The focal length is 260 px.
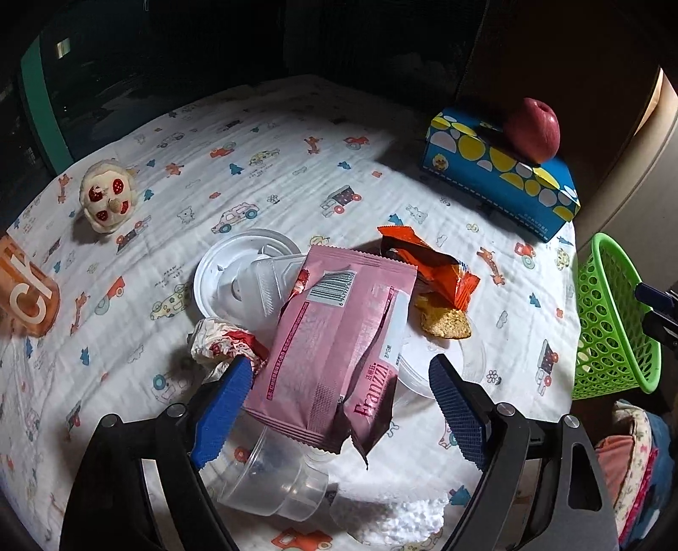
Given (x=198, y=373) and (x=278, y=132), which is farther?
(x=278, y=132)

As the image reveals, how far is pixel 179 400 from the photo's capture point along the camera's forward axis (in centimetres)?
16.1

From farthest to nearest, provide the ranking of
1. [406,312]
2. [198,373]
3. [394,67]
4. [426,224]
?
[394,67], [426,224], [198,373], [406,312]

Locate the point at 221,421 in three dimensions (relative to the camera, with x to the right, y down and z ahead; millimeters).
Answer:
(-41, 47, 77)

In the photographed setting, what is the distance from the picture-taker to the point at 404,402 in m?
0.180

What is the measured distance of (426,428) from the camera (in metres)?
0.170

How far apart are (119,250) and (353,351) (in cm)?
28.8

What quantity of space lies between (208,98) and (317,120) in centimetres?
27.0

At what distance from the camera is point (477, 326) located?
216 mm

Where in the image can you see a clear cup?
[271,479]

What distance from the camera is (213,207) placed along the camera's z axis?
262 mm

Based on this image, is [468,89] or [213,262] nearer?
[213,262]

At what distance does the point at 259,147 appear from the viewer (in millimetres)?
328

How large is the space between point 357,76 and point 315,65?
0.141 metres

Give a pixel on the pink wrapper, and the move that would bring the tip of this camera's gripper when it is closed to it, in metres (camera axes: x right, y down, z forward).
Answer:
(339, 343), offset (0.001, -0.007, -0.001)

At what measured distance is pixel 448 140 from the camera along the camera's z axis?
0.265m

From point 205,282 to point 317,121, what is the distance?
34.3cm

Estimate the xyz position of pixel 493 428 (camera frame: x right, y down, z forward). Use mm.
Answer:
(50, 46, 65)

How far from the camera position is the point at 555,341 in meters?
0.207
